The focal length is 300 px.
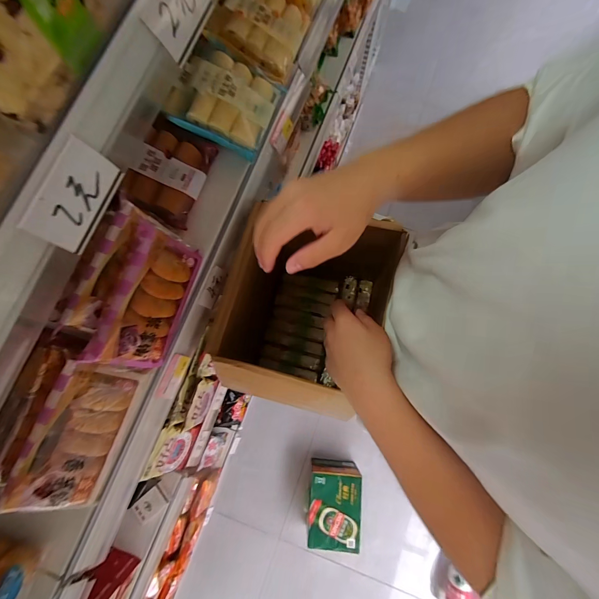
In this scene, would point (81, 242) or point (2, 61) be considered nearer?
point (2, 61)

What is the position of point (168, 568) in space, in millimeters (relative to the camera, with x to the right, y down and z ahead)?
(-446, 919, 1009)

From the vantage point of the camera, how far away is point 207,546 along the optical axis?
145.2 cm

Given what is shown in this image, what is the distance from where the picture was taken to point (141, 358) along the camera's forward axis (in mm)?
403

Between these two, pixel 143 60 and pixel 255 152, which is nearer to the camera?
pixel 143 60

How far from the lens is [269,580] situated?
154.1 centimetres

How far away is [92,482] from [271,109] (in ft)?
2.004

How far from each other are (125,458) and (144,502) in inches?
17.13

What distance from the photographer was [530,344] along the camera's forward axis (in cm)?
21.1

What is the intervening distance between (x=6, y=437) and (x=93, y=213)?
33.8 centimetres

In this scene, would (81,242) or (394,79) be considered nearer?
(81,242)

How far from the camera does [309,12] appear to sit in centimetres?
53.1

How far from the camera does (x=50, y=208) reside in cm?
19.0

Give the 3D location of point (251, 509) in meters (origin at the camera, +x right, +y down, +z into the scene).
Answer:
(-0.208, 0.906, 1.274)

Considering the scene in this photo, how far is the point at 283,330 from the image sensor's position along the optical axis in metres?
0.728

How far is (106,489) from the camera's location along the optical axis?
1.348 feet

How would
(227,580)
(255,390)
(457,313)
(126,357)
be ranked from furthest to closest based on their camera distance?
(227,580) > (255,390) > (126,357) > (457,313)

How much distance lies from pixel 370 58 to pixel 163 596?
246.4 centimetres

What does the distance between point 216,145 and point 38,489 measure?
1.714 feet

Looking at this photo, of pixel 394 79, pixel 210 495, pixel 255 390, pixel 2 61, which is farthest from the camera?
pixel 394 79

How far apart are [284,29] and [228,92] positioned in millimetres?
176

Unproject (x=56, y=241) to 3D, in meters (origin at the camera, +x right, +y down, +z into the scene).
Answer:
(-0.161, -0.039, 0.196)

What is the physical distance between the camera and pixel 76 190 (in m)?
0.199
